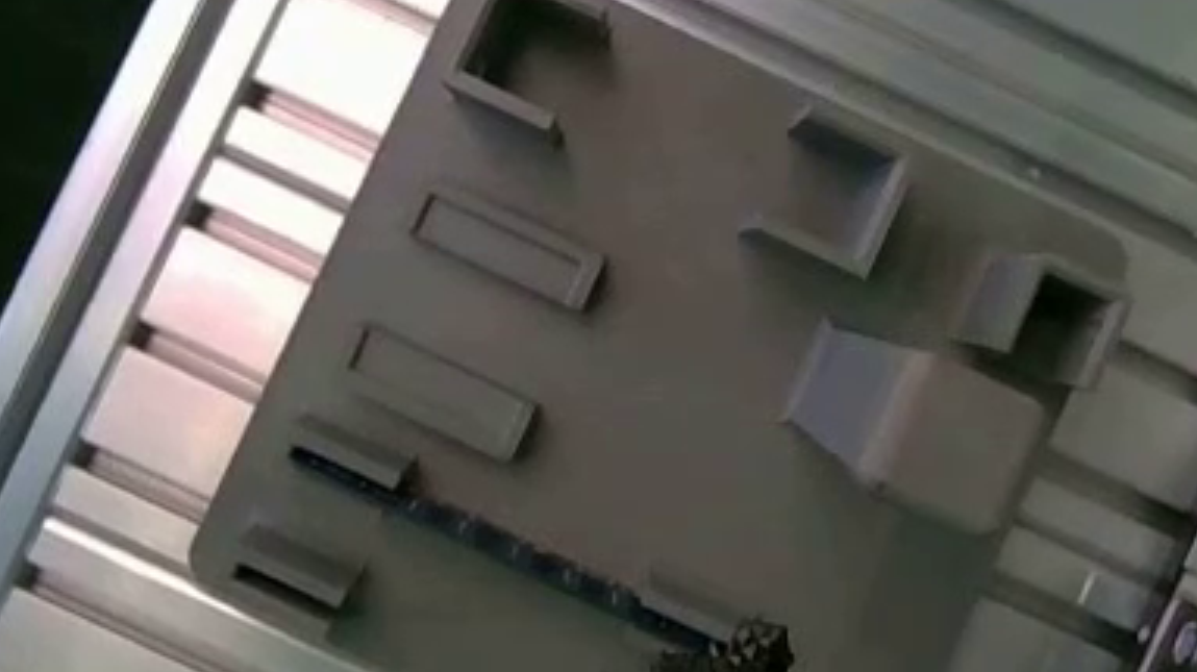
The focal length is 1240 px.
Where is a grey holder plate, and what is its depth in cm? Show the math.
Position in the image: (654, 357)
Endpoints: (331, 257), (982, 562)
Size in the image = √((982 − 331)² + (562 − 257)²) = 719 px
Physical size ≈ 21.4 cm
Distance from the camera = focal length × physical size / size in the image = 1240 × 21.4 / 719 = 36.9 cm
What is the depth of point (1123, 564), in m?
0.376
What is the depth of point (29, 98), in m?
1.183
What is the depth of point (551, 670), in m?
0.363
